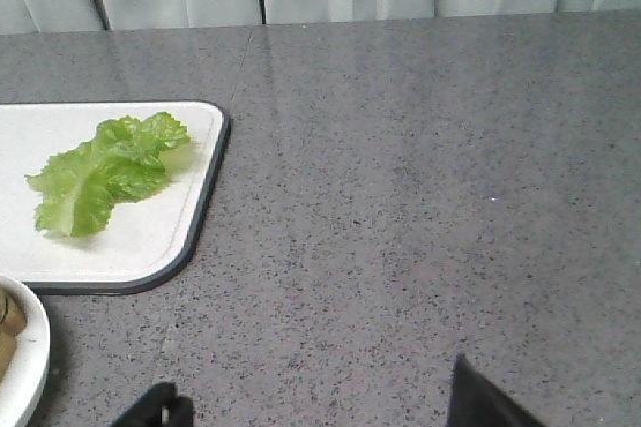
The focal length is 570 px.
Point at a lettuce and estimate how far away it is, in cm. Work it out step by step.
Pixel: (116, 167)
Edges: (34, 221), (180, 123)
Size in pixels = √((180 - 34)² + (221 - 123)²) = 176 px
Real size ≈ 14.0 cm
Depth = focal length × real size / size in pixels = 570 × 14.0 / 176 = 45.3 cm
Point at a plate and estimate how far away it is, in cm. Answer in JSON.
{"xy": [5, 418], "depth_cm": 31.9}
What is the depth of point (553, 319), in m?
0.352
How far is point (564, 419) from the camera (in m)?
0.305
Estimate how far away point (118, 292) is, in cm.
38.6
